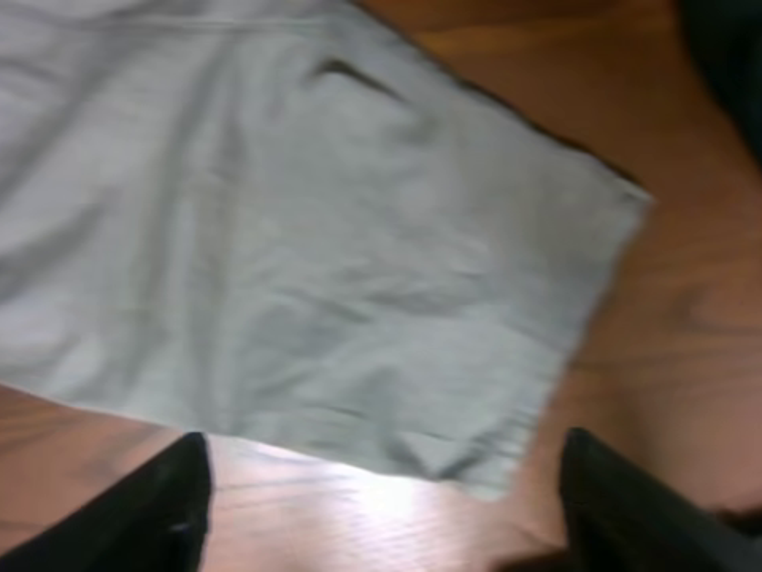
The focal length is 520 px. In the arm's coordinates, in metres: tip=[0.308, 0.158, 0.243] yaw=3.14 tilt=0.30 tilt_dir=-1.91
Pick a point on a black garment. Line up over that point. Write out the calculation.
Black garment: pixel (761, 65)
Going straight down, the gripper lands at: (344, 279)
Offset right in the picture ≈ 0.274 m
Offset up in the picture ≈ 0.141 m
Picture right, in the arm's axes = (cos(yaw), sin(yaw)) = (cos(3.14), sin(3.14)) = (-1.000, 0.002)
Picture up, in the arm's axes = (-sin(yaw), cos(yaw)) = (-0.002, -1.000)
Move = offset right × picture right + offset up × picture up = 0.274 × (-1.000, 0.002) + 0.141 × (-0.002, -1.000) = (-0.274, -0.140) m
Target = tip + move = (0.308, 0.158) + (-0.274, -0.140) = (0.034, 0.018) m
Length of the move = √((-0.274)² + (-0.140)²) = 0.308 m
Lined up to begin with (within 0.02 m)? 0.308 ≥ 0.02, so no
